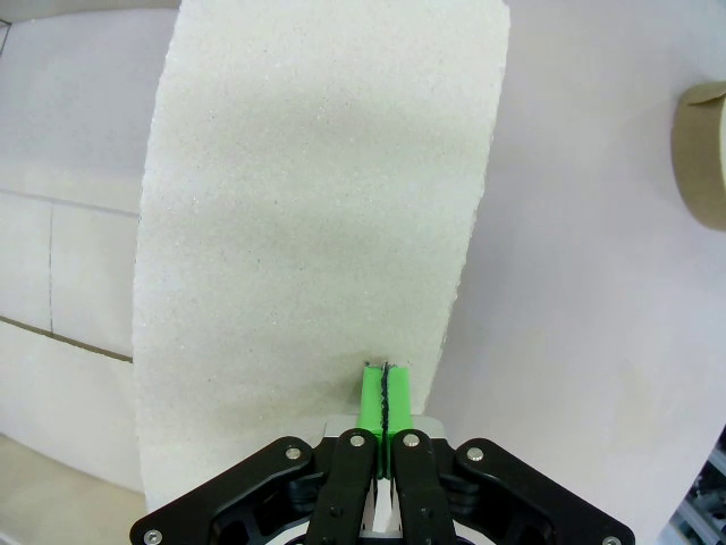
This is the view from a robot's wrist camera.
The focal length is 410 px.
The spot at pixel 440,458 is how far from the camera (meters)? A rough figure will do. Depth: 0.10 m.
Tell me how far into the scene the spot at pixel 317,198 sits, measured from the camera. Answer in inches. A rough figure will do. Looks like 5 in.
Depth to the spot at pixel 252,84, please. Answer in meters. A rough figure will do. 0.11 m.
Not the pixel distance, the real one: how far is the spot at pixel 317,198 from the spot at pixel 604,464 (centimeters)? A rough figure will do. Just about 31 cm.
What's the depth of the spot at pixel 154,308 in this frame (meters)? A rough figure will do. Depth: 0.12 m.
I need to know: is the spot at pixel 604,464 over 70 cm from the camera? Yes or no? No
